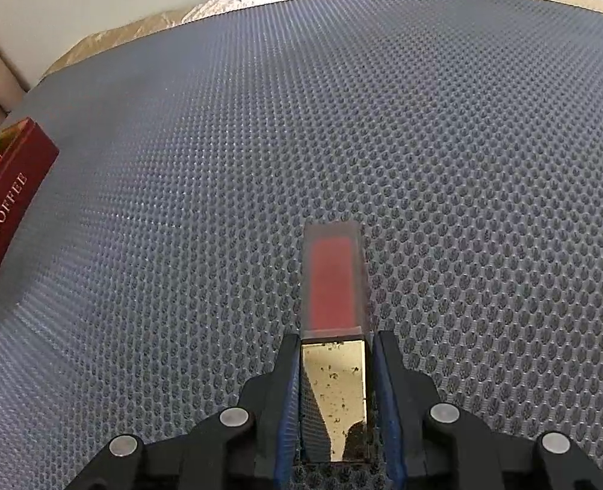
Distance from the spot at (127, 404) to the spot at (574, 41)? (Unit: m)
0.382 m
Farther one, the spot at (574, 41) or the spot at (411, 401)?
the spot at (574, 41)
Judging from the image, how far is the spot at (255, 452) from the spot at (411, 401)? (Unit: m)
0.037 m
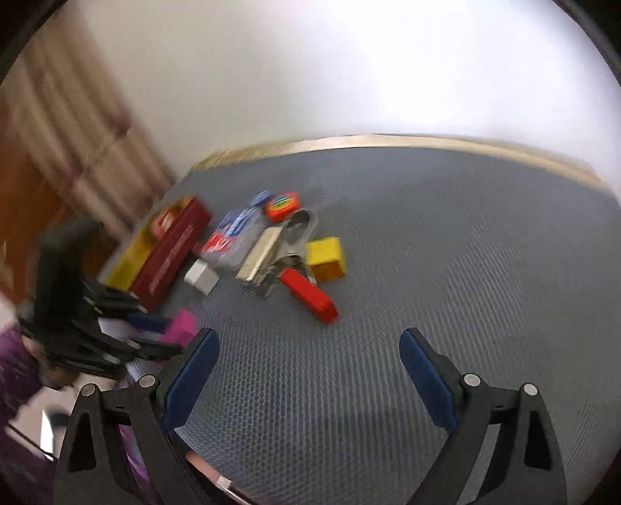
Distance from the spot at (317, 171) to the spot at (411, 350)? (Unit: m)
0.341 m
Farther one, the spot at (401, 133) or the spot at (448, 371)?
the spot at (401, 133)
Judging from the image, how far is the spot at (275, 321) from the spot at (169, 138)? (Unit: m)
0.890 m
